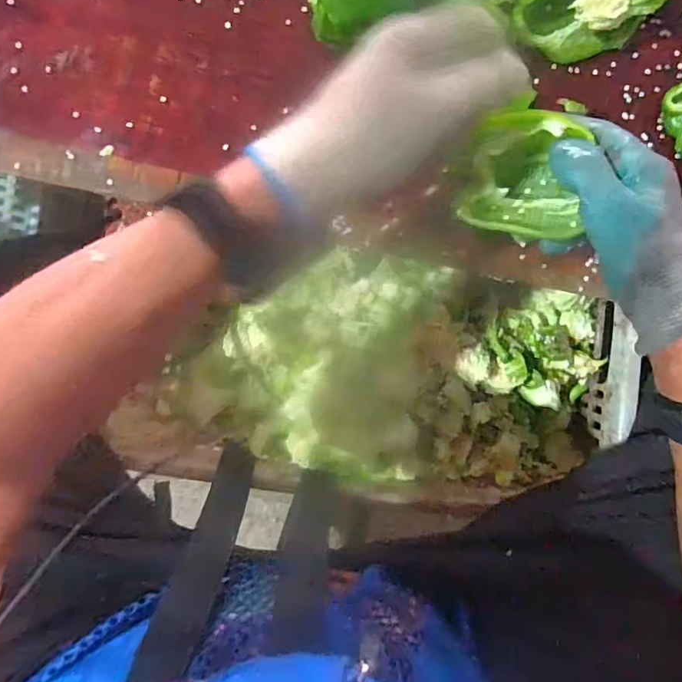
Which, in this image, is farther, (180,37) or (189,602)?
(180,37)

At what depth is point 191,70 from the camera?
0.428m

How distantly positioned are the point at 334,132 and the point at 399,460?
35.4 cm

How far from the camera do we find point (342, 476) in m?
0.497

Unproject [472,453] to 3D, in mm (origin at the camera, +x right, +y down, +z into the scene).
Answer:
(143, 116, 545)

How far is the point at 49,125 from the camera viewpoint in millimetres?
443

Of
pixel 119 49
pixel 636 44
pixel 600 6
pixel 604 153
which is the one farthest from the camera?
pixel 119 49

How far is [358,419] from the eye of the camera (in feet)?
1.655

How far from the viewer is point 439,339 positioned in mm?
515

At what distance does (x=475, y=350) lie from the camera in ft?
1.674

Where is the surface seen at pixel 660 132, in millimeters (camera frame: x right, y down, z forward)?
(273, -176, 378)

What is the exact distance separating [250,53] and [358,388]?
0.318 m

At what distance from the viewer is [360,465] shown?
1.638ft

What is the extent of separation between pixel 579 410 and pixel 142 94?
0.534m

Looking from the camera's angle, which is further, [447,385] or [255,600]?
[447,385]

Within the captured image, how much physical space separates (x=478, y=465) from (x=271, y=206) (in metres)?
0.402

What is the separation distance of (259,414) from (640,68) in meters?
0.492

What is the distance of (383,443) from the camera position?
1.650ft

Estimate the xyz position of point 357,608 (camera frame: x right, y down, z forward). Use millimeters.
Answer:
(16, 174, 371)

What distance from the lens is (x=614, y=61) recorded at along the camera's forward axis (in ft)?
1.250

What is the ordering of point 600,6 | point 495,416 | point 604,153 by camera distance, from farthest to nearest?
point 495,416 → point 600,6 → point 604,153

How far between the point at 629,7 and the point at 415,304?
323 mm

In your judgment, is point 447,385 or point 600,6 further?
point 447,385
